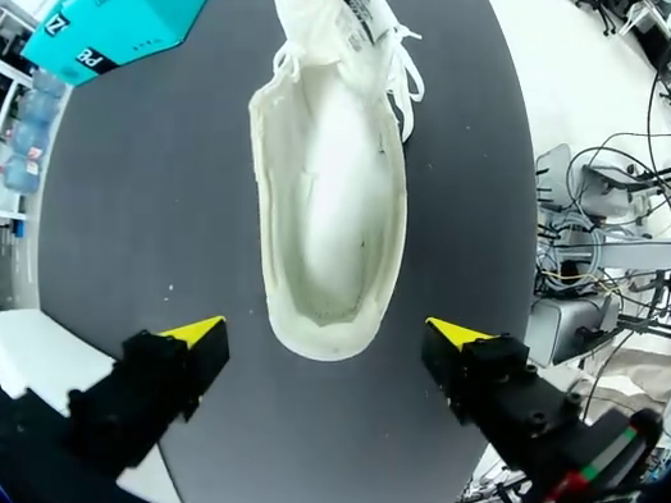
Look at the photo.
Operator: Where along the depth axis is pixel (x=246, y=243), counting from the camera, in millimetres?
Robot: 222 millimetres.
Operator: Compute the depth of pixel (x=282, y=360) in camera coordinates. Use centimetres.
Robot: 22.2 centimetres.
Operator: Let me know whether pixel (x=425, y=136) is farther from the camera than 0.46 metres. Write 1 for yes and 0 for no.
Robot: 0
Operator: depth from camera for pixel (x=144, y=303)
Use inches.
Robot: 9.0 inches.
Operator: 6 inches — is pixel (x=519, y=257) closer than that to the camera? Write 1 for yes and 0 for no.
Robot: 0
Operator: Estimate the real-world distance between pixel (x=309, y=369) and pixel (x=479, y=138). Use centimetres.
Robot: 26.0 centimetres.
